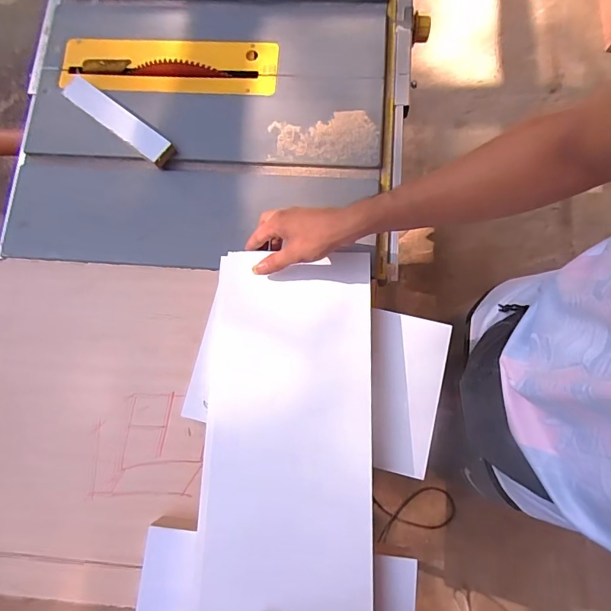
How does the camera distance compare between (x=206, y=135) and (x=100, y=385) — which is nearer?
(x=100, y=385)

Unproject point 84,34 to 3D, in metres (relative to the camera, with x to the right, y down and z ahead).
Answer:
(-0.364, -0.447, 0.706)

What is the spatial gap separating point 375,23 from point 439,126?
0.905 meters

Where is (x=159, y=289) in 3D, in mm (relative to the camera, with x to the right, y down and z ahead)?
(-211, -23, 619)

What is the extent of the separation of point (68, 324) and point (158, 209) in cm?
21.1

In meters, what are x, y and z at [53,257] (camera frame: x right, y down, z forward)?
(-0.374, -0.072, 0.636)

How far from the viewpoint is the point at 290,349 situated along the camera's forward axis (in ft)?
1.780

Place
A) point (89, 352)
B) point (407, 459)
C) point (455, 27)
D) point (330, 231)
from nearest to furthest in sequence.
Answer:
point (330, 231) < point (407, 459) < point (89, 352) < point (455, 27)

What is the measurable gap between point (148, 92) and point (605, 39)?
62.15 inches

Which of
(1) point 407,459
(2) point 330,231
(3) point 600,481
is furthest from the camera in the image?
(1) point 407,459

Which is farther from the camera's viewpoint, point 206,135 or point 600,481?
point 206,135

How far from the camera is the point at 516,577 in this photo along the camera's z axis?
3.924 ft

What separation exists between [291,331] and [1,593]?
1.647 feet

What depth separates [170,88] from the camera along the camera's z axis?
0.679m

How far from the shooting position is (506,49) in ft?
4.818

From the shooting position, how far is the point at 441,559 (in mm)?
1220

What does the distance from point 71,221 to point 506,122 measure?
1.388 m

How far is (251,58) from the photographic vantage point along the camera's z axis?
2.241 feet

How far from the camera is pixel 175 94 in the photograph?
0.676 metres

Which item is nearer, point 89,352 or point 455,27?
point 89,352

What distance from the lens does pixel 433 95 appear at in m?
1.502

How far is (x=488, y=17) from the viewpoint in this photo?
151.8cm

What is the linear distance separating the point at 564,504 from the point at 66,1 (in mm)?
1004
